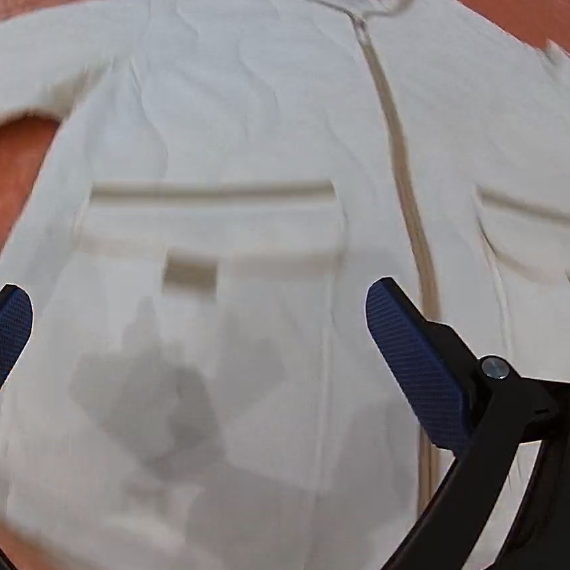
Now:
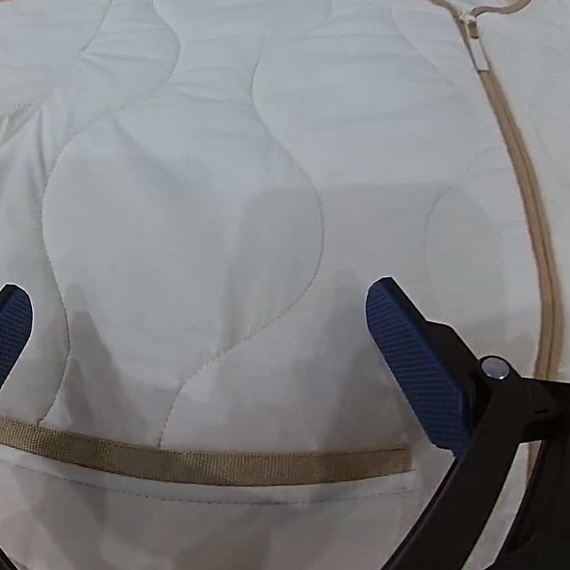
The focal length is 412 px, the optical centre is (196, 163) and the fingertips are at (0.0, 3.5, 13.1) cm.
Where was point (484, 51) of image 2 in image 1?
[368, 36]
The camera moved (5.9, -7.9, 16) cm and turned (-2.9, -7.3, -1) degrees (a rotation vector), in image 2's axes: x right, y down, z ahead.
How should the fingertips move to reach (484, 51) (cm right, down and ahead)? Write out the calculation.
Match in image 1: (368, 36)
Lens distortion: too large to triangulate
Depth by eye ≈ 18.4 cm
Right of the camera ≈ 16.2 cm
Down from the camera ≈ -6.3 cm
Offset = (right, down, depth) - fingertips = (16.2, -6.3, 18.4) - (0.0, 3.5, 13.1) = (16.2, -9.8, 5.3) cm
Between the fingers? no
